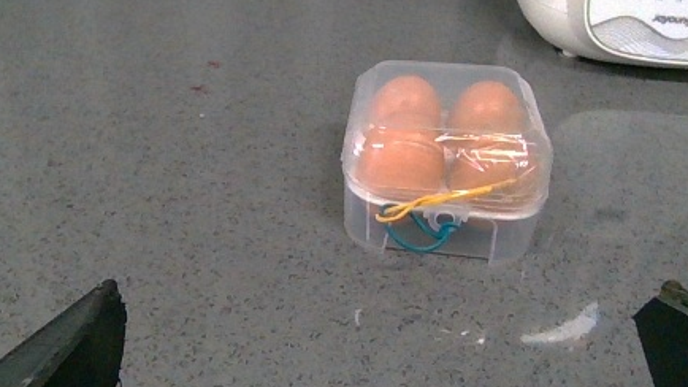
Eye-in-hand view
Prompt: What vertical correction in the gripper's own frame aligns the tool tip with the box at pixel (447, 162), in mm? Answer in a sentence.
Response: In the end effector's frame, the vertical correction needed to align with the box at pixel (447, 162) is 78 mm down.

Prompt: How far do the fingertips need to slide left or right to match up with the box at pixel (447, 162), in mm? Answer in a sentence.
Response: Seen from the wrist camera, the box at pixel (447, 162) is offset from the fingertips by 50 mm to the right.

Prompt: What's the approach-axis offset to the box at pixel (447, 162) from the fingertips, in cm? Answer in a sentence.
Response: The axial distance from the jaws to the box at pixel (447, 162) is 18.7 cm.

